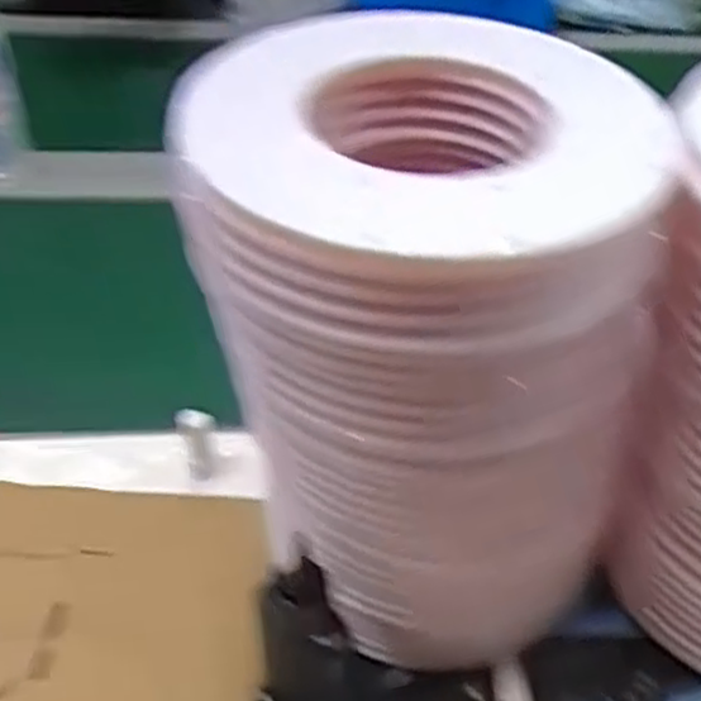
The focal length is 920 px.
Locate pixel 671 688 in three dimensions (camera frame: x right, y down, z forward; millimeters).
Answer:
(176, 185, 499)

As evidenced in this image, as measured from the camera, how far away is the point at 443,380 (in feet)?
1.109

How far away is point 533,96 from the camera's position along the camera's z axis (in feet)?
1.251

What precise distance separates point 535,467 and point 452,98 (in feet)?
0.552

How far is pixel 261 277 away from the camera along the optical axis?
32.5 centimetres

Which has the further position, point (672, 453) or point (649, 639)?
point (649, 639)

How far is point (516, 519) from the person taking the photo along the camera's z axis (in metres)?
0.403

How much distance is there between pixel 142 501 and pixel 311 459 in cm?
22.1

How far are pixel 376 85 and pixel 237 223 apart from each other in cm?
12.6

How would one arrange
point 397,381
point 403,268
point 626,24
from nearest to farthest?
point 403,268
point 397,381
point 626,24

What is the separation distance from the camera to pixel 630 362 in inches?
14.20

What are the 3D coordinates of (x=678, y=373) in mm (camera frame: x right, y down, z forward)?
(161, 12, 439)

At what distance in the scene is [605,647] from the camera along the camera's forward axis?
0.523 metres

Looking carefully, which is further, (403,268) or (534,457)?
(534,457)

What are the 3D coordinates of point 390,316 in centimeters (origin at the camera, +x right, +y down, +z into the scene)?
(1.4, -1.2, 31.4)

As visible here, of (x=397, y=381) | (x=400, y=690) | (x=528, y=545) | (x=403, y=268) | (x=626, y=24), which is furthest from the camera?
(x=626, y=24)

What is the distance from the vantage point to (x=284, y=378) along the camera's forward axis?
0.364m

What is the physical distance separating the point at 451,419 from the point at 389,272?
0.081 meters

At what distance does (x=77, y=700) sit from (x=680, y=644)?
32.0 cm

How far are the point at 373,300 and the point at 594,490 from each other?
16.3 cm

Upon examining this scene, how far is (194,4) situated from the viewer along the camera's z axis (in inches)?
46.39

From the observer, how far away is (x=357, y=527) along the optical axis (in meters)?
0.421

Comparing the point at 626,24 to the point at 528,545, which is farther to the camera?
the point at 626,24
